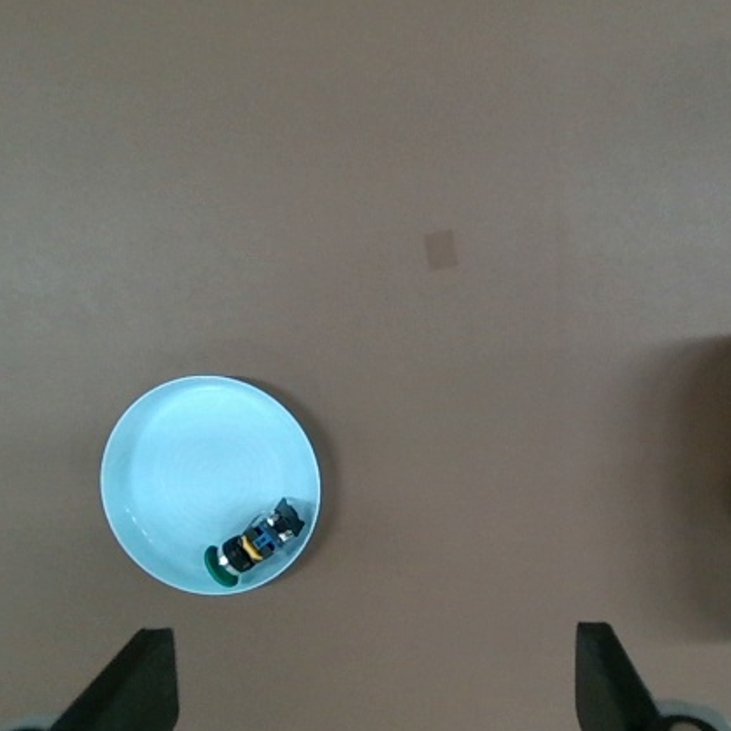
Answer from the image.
**Teleop check — nudging the hand 200 mm forward, would it still be short of the small black switch?**
Yes.

**Where does the small black switch sit laterally compared with the fingertips?**
Left 122 mm.

